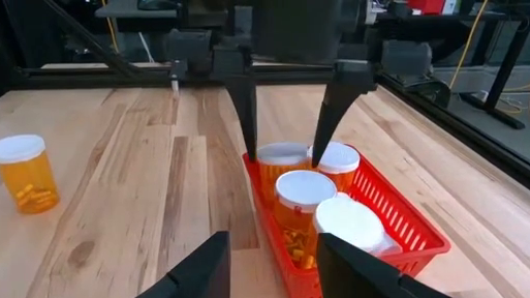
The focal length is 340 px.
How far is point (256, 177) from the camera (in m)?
0.288
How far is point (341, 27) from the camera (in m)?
0.186
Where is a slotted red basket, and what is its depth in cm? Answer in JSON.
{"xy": [413, 233], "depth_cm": 24.4}
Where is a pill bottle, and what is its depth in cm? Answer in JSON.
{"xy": [17, 153], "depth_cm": 29.5}
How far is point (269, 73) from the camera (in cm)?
68.3
